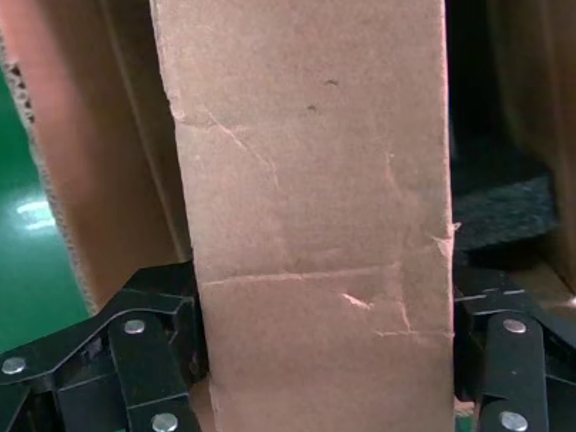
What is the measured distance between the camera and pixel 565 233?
0.454 meters

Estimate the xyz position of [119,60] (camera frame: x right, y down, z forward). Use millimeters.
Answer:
(-120, -110, 440)

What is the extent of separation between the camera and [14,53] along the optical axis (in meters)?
0.320

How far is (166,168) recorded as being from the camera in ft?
1.567

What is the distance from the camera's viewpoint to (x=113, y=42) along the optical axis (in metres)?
0.436

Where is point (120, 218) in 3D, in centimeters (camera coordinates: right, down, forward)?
(-11.1, 0.2, 40.6)

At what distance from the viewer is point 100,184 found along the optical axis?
386mm

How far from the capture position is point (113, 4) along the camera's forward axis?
442 millimetres

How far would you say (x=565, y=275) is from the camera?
0.473 metres

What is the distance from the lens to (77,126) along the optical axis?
0.369 m

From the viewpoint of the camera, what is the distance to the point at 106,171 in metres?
0.396

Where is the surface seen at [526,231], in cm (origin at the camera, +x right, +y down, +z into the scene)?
(17.2, 1.2, 45.2)
